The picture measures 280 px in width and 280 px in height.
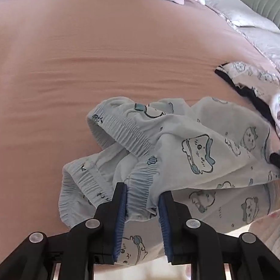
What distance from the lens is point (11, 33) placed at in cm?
32.3

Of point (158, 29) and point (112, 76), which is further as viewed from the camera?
point (158, 29)

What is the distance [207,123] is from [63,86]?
0.217m

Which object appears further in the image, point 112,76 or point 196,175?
point 112,76

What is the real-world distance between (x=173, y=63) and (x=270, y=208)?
0.328 m

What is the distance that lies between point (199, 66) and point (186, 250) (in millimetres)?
384

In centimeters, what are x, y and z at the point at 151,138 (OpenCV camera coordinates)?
(0.9, -0.1, 14.7)

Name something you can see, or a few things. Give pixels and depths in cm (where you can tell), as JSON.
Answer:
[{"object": "pale blue cartoon-print pyjama trousers", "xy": [183, 150]}, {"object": "bed", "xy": [83, 53], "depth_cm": 31.6}]

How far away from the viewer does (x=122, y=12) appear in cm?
46.0

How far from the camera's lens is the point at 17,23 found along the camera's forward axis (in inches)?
13.83

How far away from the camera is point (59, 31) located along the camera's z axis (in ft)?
1.149

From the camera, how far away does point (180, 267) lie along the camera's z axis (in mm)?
523

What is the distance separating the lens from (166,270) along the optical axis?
51.1 centimetres

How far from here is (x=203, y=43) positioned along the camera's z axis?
17.67 inches

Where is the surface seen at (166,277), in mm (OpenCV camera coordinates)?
(88, 465, 497)

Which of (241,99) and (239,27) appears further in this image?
(239,27)

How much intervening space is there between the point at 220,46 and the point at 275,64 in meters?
0.278

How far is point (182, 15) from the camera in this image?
1.816ft
